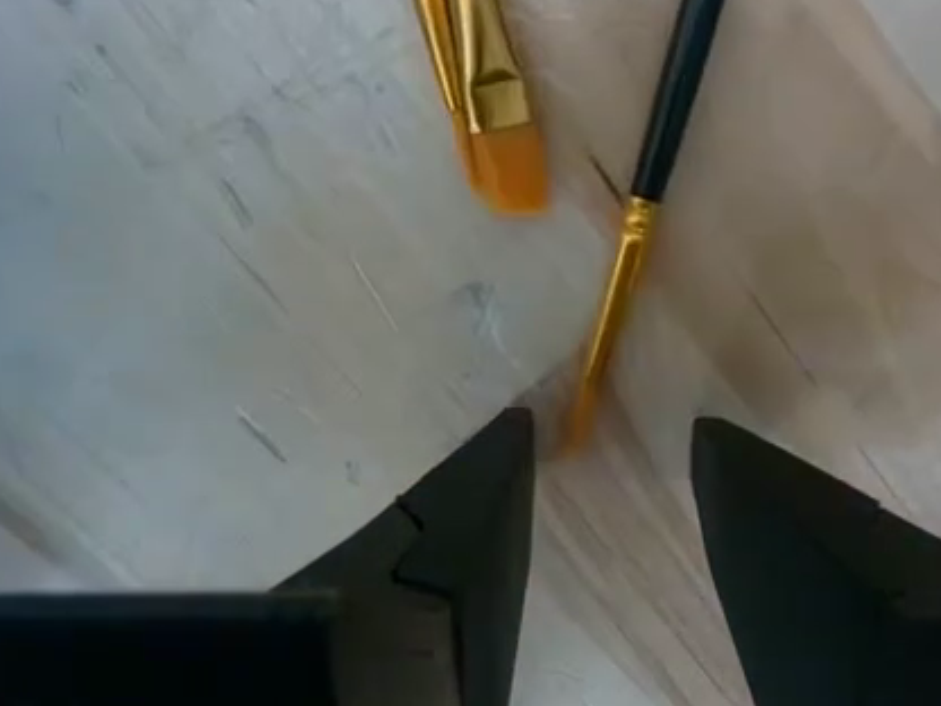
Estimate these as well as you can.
Q: Which way could the orange tuft at (510, 170) slide in the image and risk hitting the dark handle at (679, 69), left or right?
A: right
Q: Of the orange tuft at (510, 170) and the dark handle at (679, 69), how many sit further left in the photo than the dark handle at (679, 69): one or none?
A: one
